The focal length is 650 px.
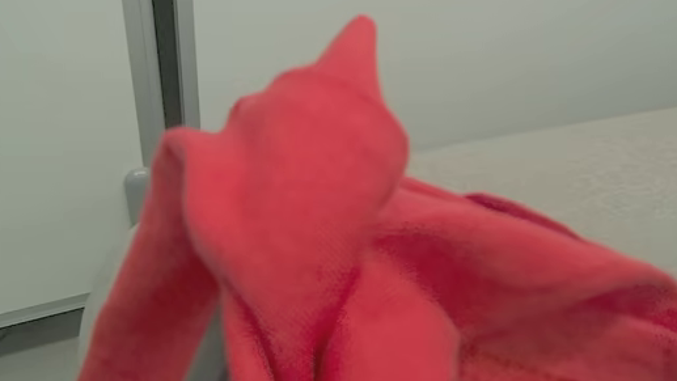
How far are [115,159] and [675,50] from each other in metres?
0.911

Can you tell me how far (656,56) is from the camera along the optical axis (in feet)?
3.503

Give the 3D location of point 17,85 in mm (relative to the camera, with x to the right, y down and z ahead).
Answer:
(-341, -111, 662)

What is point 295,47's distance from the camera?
0.781 m

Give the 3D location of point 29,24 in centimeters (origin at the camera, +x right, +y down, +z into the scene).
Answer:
(-31.8, -17.1, 64.1)

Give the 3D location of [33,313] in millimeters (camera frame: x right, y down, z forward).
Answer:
(-383, 154, 785)

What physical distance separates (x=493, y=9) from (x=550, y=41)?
0.128m

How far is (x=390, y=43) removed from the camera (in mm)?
836

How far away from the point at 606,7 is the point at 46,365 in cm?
93.9

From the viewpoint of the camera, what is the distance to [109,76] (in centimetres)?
70.1

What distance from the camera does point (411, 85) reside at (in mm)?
882

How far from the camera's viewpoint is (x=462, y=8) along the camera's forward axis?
86.2cm

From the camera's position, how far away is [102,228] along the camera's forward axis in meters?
0.776

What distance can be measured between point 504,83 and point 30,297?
2.336 feet

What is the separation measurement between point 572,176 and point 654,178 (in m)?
0.056

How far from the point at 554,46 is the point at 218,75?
51.2 centimetres

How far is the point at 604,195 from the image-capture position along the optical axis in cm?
44.8

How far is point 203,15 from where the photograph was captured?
2.350 feet
